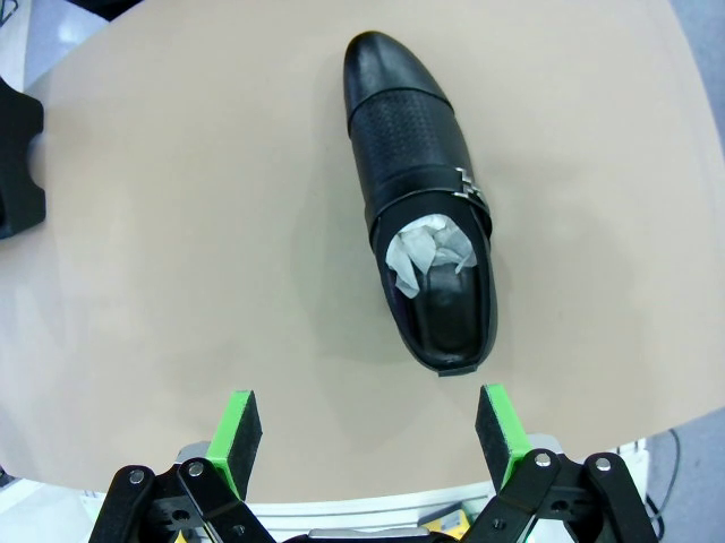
> Looking at this photo, what's the depth of the surface at 309,498, in meters? Round it.
~0.40 metres
> Looking at this photo, what's the depth of the surface at 263,299, in meters? Round it.
~0.37 metres
> Looking at this photo, what's the depth of the surface at 187,286, in meters? Round it.
~0.38 metres
> Looking at this photo, what's the depth of the surface at 693,368, in meters? Round it.
~0.31 metres
